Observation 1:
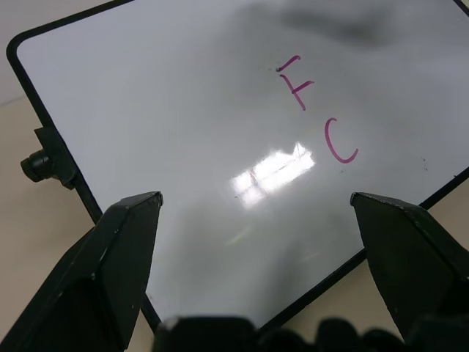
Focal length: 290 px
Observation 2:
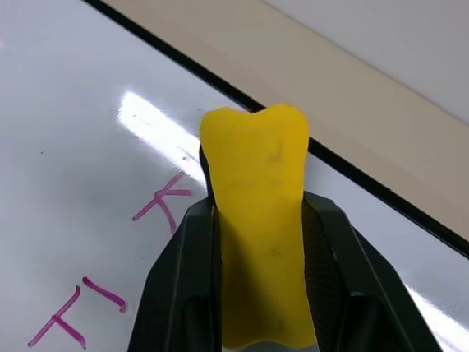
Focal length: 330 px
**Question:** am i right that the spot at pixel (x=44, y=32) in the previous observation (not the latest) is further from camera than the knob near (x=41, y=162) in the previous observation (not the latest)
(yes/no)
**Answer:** Yes.

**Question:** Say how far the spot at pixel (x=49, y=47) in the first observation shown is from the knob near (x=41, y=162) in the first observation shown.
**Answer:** Approximately 7.2 cm.

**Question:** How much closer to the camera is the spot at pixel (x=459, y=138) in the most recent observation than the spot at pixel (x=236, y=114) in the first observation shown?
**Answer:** 3.3 cm.

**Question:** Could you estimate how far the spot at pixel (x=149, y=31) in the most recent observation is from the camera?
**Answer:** Approximately 14.3 cm.

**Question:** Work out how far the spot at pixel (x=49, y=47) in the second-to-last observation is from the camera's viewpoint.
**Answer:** Approximately 16.0 cm.

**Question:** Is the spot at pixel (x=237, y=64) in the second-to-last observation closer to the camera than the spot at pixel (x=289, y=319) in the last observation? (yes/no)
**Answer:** No.

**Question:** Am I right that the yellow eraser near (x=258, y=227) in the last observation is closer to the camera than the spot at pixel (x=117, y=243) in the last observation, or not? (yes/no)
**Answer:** Yes.

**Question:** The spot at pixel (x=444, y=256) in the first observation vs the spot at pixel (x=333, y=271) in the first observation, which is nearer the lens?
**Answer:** The spot at pixel (x=444, y=256) in the first observation.

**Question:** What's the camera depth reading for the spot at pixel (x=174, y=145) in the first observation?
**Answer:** Approximately 15.1 cm.

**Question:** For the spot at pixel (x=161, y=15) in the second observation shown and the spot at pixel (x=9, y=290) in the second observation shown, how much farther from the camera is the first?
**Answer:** Approximately 2.1 cm.

